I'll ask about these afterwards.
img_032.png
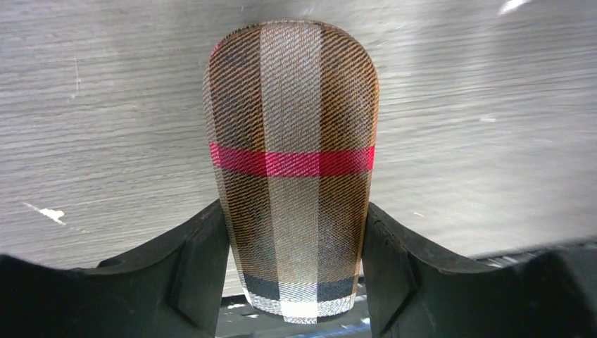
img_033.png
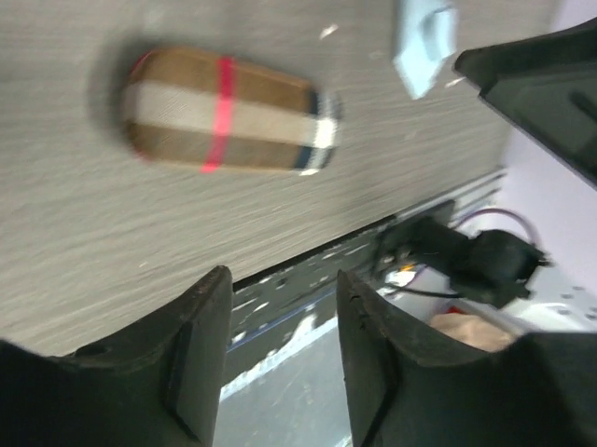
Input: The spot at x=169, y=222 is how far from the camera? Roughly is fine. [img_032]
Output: Its depth is about 194 mm.
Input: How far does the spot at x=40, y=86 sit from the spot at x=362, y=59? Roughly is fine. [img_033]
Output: The distance is about 237 mm.
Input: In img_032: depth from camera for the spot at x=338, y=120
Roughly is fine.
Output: Maybe 101 mm.
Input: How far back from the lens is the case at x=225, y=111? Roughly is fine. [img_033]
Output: Around 208 mm.
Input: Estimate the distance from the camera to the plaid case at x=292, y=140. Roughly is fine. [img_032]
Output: About 103 mm.
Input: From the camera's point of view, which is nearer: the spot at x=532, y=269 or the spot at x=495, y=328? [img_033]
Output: The spot at x=532, y=269, I think.
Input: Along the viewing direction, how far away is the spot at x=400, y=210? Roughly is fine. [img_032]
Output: 215 mm.
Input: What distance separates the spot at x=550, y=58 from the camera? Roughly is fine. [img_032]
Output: Somewhere near 170 mm.
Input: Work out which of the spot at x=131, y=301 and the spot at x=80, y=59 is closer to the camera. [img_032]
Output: The spot at x=131, y=301 is nearer.
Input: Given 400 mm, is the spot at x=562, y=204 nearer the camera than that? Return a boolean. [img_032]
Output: true
